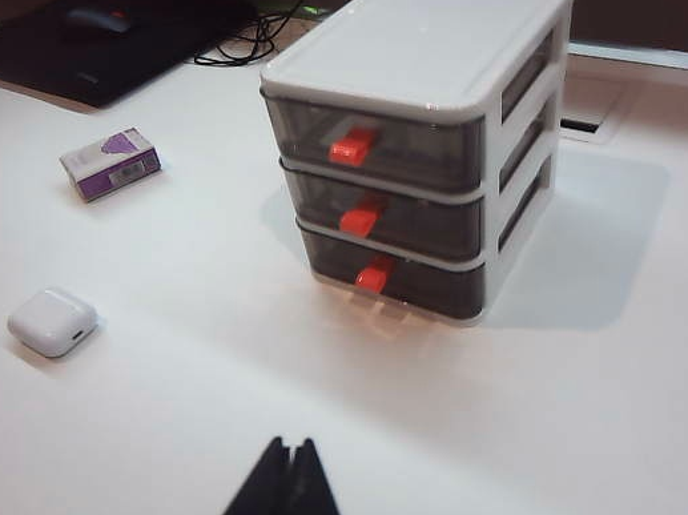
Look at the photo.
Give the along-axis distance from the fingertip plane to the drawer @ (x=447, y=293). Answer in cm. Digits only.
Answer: 23.5
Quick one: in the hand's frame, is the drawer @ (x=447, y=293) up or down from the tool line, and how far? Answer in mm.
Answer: 146 down
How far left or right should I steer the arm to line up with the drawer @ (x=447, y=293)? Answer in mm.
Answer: 63 right
